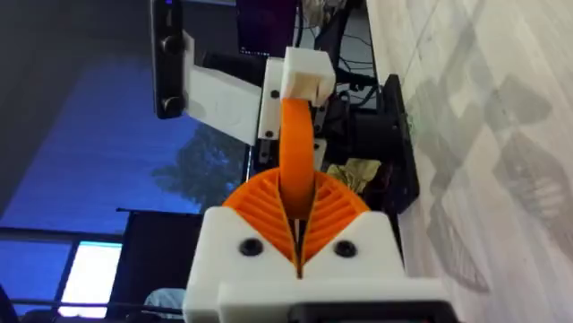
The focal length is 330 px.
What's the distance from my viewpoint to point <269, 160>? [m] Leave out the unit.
0.3

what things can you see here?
orange gripper fingers, white and black robot parts, a pale wood-look surface, cables, a dark screen and a bright white rectangle.

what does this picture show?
it's a sideways view from a robot gripper with orange ribbed fingers and white mounts, with another white and black robot part and a pale wooden surface behind it.

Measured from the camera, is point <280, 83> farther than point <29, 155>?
no

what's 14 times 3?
14 times 3 is 42.

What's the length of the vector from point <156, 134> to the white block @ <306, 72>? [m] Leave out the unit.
2.6

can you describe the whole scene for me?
the photo is turned on its side and looks past an orange and white gripper toward more white and black robot hardware on a pale wood-look surface. the room behind is dim, with a bluish wall or window area, a bright white rectangle and some dark equipment and cables. soft shadows and reflections fall across the surface on the right.

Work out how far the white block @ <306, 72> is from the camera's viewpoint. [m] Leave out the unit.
0.2

